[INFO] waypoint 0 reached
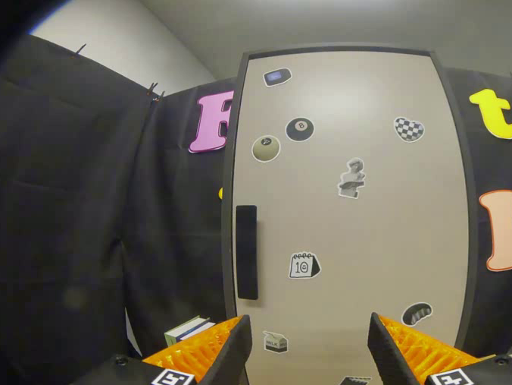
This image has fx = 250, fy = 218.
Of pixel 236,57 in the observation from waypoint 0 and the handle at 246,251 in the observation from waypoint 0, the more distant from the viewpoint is pixel 236,57 in the observation from waypoint 0.
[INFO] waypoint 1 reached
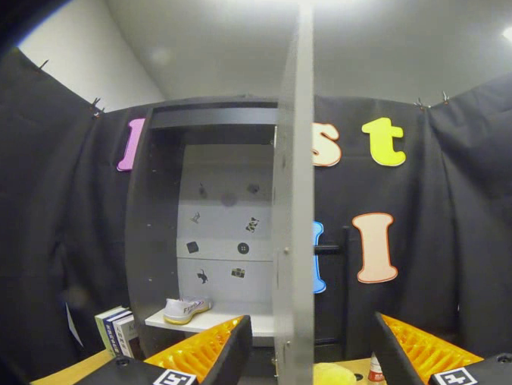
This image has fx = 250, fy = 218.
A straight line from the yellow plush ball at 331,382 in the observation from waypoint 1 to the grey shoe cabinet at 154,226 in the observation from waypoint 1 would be 72.2cm long.
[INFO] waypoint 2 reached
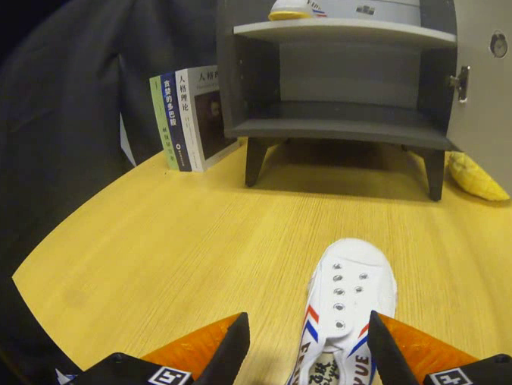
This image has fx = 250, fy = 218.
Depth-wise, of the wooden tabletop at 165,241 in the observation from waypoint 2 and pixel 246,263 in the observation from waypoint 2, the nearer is pixel 246,263 in the observation from waypoint 2.
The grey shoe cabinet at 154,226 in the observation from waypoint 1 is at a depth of 66.1cm.
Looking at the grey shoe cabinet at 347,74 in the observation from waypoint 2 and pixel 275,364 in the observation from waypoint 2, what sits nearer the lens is pixel 275,364 in the observation from waypoint 2.
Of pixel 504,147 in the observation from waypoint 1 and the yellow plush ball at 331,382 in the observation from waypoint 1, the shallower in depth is the yellow plush ball at 331,382 in the observation from waypoint 1.
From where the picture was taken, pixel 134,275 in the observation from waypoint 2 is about 27.4cm away.
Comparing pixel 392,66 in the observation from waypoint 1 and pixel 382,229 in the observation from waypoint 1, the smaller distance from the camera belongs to pixel 382,229 in the observation from waypoint 1.
